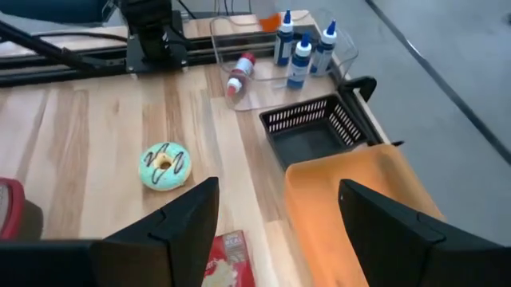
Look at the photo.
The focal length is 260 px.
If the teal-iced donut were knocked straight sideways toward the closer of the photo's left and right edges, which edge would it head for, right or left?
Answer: left
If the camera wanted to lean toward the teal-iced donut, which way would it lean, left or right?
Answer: left
